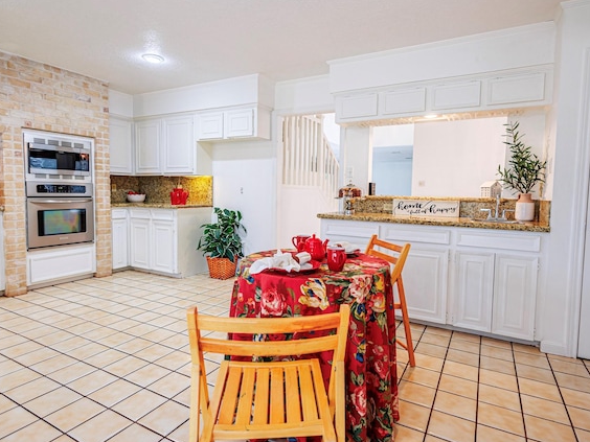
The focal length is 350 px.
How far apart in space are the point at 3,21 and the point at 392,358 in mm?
4047

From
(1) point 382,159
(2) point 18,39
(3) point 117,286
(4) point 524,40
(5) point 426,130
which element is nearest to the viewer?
(4) point 524,40

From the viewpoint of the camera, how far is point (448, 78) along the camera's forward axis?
3.14 meters

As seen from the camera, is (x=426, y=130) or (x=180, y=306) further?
(x=426, y=130)

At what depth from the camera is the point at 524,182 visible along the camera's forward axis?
3.07m

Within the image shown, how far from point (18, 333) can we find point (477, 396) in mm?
3447

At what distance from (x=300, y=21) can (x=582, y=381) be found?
130 inches

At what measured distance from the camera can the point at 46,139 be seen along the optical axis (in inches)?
161

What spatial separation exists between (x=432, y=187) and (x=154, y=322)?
4702mm

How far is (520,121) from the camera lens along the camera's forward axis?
3142mm

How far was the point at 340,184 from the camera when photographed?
410cm

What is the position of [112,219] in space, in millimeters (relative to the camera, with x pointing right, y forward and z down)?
(-2517, 4881, -19)

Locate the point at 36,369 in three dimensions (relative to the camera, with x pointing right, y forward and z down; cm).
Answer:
(-171, 238, 98)

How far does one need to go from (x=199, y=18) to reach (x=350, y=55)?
1520 mm

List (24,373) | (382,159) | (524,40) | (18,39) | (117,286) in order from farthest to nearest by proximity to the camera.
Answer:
(382,159) → (117,286) → (18,39) → (524,40) → (24,373)

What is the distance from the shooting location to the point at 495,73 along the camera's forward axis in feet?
9.68

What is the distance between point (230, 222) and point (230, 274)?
2.34 feet

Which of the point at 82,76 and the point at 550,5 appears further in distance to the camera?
the point at 82,76

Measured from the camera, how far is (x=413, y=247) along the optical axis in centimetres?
310

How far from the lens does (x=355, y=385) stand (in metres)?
1.52

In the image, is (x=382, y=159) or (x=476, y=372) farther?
(x=382, y=159)

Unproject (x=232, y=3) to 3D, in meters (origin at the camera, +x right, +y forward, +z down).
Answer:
(-0.47, 2.58, -1.63)

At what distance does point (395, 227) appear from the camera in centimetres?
317
